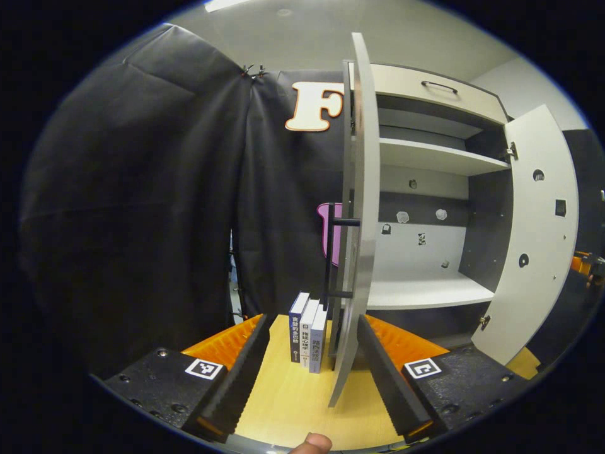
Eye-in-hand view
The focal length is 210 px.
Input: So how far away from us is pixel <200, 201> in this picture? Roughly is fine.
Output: 56 cm
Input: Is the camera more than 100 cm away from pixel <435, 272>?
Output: No
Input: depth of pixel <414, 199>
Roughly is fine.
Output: 63 cm
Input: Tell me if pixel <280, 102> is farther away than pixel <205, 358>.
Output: Yes
